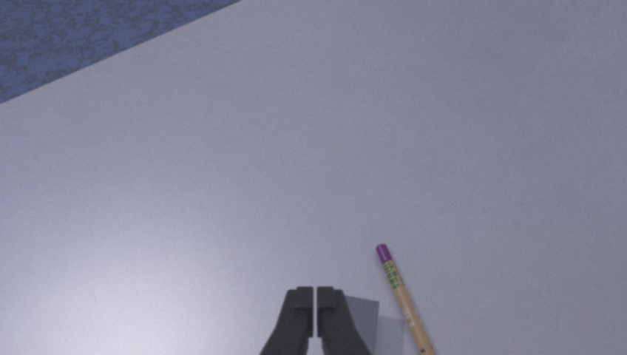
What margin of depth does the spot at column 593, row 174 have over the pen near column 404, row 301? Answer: 6.3 cm.
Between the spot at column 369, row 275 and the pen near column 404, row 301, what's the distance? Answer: 3.2 cm.
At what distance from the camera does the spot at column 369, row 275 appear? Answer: 26.8 cm.
